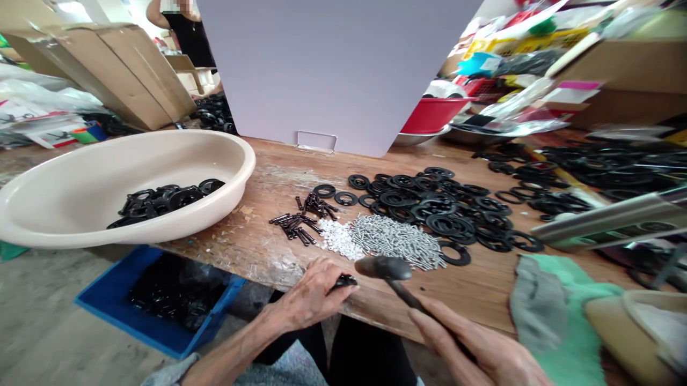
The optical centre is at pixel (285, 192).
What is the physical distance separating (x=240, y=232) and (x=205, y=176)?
0.815ft

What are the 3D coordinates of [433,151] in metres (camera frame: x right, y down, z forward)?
(0.566, -0.210, 0.642)

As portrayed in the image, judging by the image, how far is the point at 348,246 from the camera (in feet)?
1.07

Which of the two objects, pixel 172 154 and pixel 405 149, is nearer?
pixel 172 154

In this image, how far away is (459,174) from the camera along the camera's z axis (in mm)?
531

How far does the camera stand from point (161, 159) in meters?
0.45

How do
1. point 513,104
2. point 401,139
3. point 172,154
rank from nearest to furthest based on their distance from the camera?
1. point 172,154
2. point 401,139
3. point 513,104

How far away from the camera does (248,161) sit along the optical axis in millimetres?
327

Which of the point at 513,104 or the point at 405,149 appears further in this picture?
the point at 513,104

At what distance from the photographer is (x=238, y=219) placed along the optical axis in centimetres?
38.5

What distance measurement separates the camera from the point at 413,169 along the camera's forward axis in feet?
1.78

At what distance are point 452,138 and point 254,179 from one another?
84.9cm

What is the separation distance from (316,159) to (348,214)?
0.956ft

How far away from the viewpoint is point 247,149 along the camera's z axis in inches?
13.84

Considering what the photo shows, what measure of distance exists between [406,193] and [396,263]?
0.33 meters

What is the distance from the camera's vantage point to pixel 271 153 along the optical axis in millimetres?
618

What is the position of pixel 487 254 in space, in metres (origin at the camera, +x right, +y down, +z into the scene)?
(0.391, 0.158, 0.324)

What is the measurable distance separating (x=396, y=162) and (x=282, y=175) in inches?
15.66

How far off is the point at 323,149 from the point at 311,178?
233 mm

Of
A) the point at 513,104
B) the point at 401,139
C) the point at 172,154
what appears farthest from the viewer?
the point at 513,104

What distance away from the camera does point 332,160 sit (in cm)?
57.4

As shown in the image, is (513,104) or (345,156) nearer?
(345,156)

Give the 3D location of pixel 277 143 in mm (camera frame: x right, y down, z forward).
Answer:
(-35, -266, 683)
